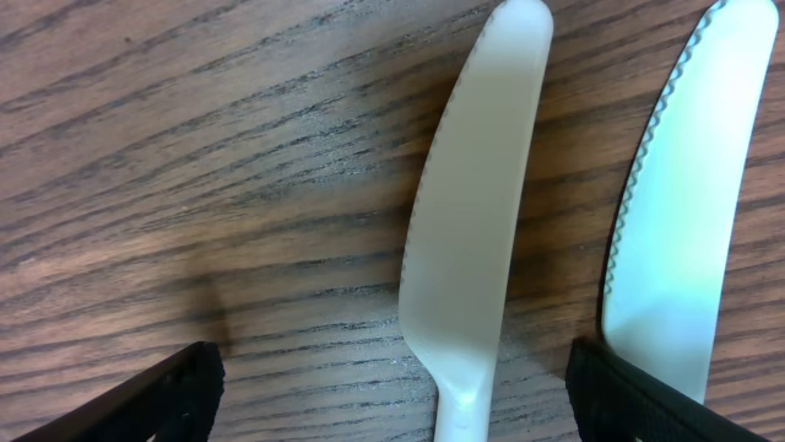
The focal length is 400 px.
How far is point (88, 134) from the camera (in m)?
0.084
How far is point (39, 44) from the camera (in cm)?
7.9
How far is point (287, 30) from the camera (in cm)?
7.6
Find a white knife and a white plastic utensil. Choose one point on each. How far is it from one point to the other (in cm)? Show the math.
White knife: pixel (675, 220), depth ≈ 8.1 cm
White plastic utensil: pixel (461, 227), depth ≈ 8.7 cm
Offset across the image ≈ 4.3 cm
Depth offset = 8.7 - 8.1 = 0.6 cm
Straight-line distance = √(offset across the image² + depth offset²) = √(4.3² + 0.6²) = 4.3 cm
